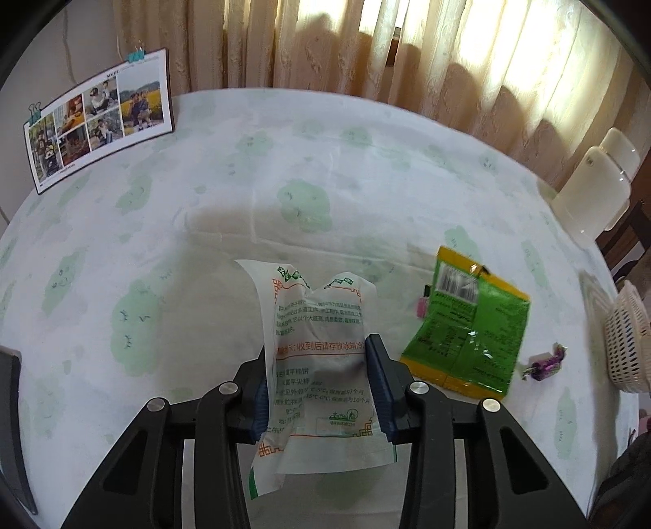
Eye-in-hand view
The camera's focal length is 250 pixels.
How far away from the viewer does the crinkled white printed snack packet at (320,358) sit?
Roughly 10.4 centimeters from the viewpoint.

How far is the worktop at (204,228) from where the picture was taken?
Around 18.3 centimeters.

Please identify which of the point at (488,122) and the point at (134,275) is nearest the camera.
I'd say the point at (134,275).

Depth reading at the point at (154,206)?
The point at (154,206) sits about 19.1 centimeters away.

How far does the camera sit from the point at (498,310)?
Around 13.9 centimeters.

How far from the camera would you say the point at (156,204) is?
19.2 centimeters or so.

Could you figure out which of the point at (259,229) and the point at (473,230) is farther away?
The point at (473,230) is deeper.

